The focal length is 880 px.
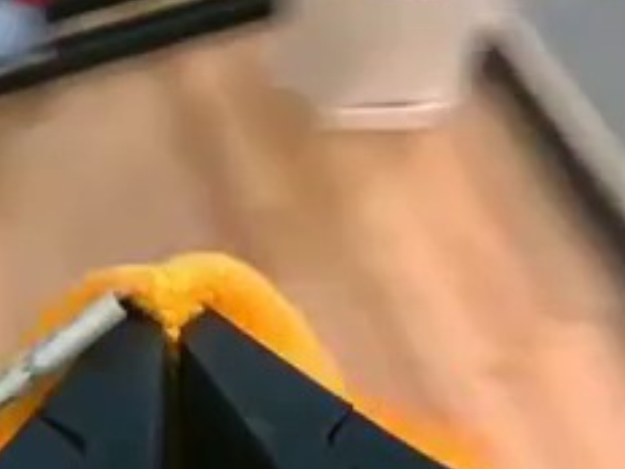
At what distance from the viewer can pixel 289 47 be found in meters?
0.58

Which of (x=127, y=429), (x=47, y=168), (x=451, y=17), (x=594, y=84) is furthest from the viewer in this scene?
(x=594, y=84)

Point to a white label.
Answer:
(39,367)

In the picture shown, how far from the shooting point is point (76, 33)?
0.61 m

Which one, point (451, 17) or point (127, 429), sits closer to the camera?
point (127, 429)

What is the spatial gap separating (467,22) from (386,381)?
0.677 feet

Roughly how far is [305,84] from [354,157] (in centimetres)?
5.7

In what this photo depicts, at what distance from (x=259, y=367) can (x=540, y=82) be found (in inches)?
21.99

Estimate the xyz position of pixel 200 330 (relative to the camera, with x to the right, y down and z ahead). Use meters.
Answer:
(-0.012, 0.010, 0.095)

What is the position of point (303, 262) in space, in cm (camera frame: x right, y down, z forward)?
(-0.8, 1.7, 54.8)

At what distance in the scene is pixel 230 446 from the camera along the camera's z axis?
81 millimetres

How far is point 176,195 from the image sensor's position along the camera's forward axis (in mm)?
566

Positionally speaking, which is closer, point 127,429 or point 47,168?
point 127,429

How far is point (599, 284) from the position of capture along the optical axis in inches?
21.89

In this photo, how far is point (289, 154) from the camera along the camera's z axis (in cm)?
58.8

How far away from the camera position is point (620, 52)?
1.76 m

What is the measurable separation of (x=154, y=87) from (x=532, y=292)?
0.28 metres

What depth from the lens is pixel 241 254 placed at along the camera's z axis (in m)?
0.55
